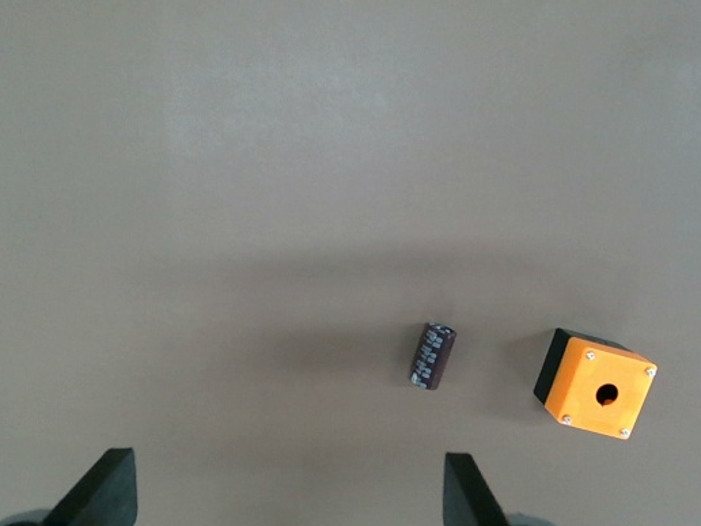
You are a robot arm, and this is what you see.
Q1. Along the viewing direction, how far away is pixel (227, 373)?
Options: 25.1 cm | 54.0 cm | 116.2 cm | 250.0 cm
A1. 54.0 cm

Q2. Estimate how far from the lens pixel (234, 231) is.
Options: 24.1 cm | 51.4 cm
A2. 51.4 cm

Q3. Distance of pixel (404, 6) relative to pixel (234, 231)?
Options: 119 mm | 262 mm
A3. 262 mm

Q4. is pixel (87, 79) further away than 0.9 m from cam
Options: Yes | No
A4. No

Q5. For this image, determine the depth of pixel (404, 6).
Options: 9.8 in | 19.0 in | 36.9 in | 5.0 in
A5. 19.0 in

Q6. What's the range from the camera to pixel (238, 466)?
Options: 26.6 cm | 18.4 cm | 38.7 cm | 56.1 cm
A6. 56.1 cm

